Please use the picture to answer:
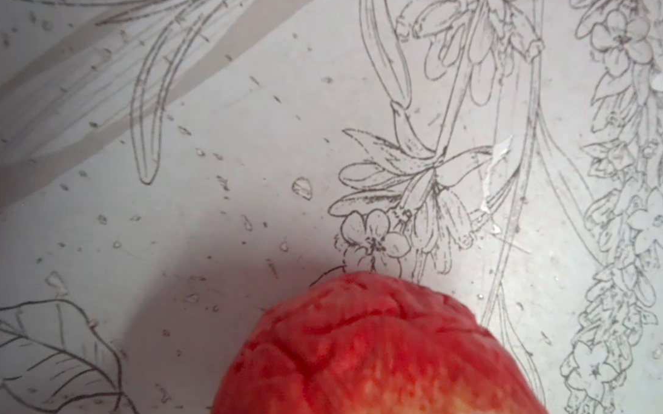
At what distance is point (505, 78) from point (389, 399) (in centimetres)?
9.8

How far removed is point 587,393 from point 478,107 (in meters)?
0.097

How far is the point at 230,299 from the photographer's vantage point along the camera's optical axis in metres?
0.123

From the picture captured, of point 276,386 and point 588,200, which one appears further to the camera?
point 588,200

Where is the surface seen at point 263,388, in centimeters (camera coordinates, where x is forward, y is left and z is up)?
(7.0, 1.1, -2.8)

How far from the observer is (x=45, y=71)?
0.119m

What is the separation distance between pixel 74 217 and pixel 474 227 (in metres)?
0.114

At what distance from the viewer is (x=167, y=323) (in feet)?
0.403

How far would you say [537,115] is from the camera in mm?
122

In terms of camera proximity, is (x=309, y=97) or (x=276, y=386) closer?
(x=276, y=386)

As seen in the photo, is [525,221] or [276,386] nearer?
[276,386]

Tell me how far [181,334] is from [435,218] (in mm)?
81

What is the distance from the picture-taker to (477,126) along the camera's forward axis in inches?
4.79

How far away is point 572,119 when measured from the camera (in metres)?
0.122

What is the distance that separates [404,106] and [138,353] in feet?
0.332

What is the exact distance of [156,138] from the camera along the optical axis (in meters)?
0.121

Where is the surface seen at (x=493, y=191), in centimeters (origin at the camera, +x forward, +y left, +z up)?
(12.3, -5.1, 0.5)

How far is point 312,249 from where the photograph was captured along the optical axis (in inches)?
4.82

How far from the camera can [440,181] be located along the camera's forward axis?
0.401 ft

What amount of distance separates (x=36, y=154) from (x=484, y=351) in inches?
4.82

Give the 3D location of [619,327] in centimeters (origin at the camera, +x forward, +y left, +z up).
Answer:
(12.5, -9.8, -3.8)
